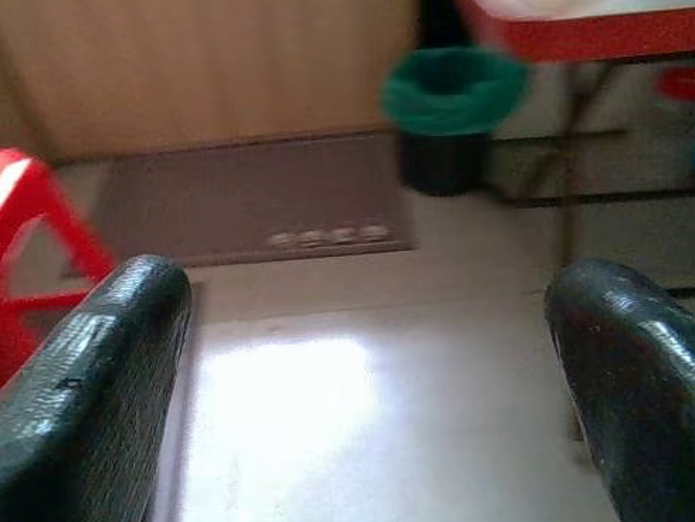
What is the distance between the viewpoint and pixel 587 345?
87 millimetres

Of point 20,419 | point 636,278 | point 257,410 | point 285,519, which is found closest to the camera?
point 20,419

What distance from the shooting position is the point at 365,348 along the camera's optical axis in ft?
3.33

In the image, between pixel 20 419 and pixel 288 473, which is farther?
pixel 288 473

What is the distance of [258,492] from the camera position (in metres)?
0.85

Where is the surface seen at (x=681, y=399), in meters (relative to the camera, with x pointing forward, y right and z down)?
(0.066, 0.038, 0.016)

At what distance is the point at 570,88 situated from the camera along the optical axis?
73.0 cm

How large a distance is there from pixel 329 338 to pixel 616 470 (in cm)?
96.3

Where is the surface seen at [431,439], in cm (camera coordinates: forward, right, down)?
(88.7, 12.8, 27.2)

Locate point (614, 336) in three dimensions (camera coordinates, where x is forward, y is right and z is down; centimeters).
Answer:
(7.9, 3.6, 1.0)

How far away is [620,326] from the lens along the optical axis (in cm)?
7.8

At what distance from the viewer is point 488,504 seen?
0.82 m

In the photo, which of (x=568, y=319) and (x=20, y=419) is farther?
(x=568, y=319)

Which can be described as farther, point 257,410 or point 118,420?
point 257,410

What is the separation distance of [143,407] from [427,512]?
2.696 ft

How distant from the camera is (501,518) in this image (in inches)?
31.72

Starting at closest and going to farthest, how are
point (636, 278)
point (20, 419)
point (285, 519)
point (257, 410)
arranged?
point (20, 419) → point (636, 278) → point (285, 519) → point (257, 410)

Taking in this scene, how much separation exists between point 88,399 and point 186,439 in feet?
3.01

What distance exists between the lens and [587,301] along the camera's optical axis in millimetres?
89

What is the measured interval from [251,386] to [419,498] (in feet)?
1.07

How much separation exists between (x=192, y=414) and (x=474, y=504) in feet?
1.51

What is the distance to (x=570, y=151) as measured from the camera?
2.417 ft
